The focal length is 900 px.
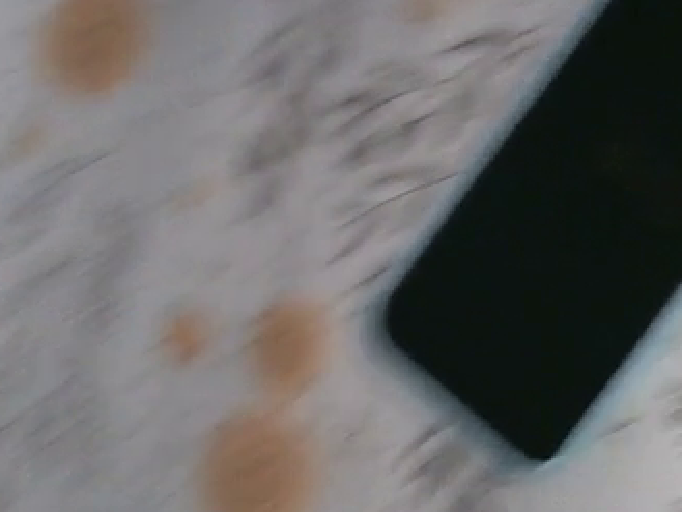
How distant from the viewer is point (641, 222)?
24.7cm

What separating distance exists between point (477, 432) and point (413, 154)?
0.292 ft

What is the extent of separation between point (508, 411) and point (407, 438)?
34 mm

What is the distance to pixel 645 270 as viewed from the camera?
9.58 inches

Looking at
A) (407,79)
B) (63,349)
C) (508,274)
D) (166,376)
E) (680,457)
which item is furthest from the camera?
(63,349)

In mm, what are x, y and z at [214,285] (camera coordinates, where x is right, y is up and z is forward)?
(-40, -10, 309)

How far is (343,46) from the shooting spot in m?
0.303

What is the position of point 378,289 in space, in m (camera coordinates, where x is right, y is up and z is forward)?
(0.012, -0.010, 0.282)

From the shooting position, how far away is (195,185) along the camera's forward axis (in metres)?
0.319

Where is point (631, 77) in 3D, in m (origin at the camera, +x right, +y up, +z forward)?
(0.086, 0.053, 0.255)

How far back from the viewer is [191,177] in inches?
12.60

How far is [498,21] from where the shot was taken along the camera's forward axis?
28.0cm

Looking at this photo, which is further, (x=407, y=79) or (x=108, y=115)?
(x=108, y=115)

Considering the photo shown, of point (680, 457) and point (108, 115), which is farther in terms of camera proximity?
point (108, 115)

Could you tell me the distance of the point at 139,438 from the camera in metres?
0.311

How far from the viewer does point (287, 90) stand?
0.309m

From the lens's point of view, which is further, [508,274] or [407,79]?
[407,79]

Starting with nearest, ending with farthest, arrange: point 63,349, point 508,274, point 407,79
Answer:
1. point 508,274
2. point 407,79
3. point 63,349

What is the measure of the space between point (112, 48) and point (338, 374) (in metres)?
0.151

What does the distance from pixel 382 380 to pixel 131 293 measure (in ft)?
0.319

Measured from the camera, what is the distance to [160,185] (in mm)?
325

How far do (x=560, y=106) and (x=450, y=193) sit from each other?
0.043 meters

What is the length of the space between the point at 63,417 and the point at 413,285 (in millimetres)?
134
